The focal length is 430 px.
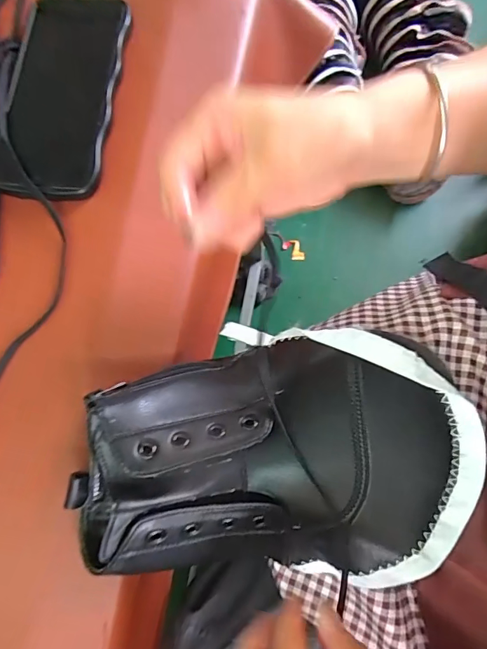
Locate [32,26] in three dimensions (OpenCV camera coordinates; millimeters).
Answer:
(-160, -224, 333)

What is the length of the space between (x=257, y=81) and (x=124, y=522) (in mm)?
438

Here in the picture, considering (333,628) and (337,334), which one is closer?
(333,628)

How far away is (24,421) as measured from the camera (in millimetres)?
270

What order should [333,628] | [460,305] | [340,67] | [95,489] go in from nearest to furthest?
[333,628]
[95,489]
[460,305]
[340,67]

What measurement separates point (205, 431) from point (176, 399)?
0.090 feet

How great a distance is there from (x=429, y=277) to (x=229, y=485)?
0.25 metres

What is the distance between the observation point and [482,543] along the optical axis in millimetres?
274

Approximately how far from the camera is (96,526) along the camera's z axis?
0.823ft

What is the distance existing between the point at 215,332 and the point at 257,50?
30.7 centimetres

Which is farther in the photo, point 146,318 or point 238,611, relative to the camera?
point 238,611

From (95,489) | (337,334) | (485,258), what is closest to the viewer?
(95,489)

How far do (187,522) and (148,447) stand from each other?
0.05 metres

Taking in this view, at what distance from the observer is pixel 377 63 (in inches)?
43.75

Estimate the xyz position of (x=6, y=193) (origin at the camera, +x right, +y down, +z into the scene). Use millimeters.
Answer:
(-168, -92, 306)

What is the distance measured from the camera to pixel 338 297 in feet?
3.57

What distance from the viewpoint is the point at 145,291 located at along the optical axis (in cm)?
29.4

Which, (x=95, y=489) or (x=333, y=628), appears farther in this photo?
(x=95, y=489)

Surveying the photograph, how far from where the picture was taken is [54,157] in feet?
1.01

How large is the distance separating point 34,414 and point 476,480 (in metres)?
0.27

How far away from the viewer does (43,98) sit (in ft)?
1.07

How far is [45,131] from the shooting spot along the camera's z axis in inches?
12.49

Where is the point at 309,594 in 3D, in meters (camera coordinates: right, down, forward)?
(0.047, 0.193, 0.299)
